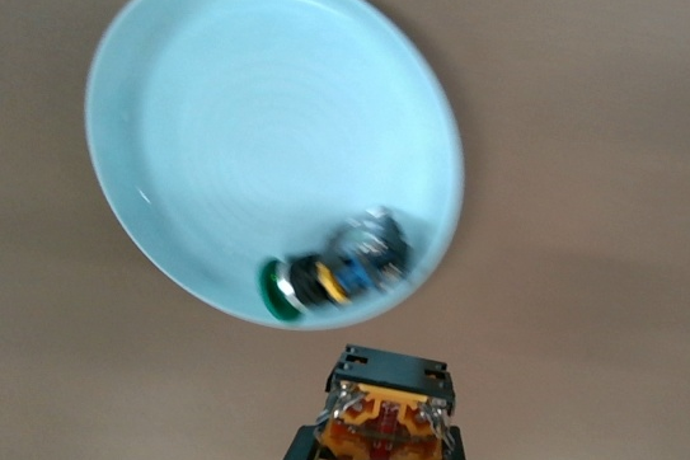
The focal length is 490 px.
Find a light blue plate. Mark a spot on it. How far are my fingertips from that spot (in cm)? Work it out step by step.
Where the fingertips would meet: at (379, 453), depth ≈ 16.4 cm
Light blue plate: at (261, 108), depth ≈ 24.4 cm
Ahead = object depth − fingertip depth = 24.4 − 16.4 = 8.0 cm
Right of the fingertips ≈ -6.4 cm
Down from the fingertips ≈ -14.1 cm
Distance = √(ahead² + right² + down²) = √(8.0² + (-6.4)² + (-14.1)²) = 17.4 cm
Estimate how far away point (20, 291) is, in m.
0.318
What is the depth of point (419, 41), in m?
0.226
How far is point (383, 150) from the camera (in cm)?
25.0
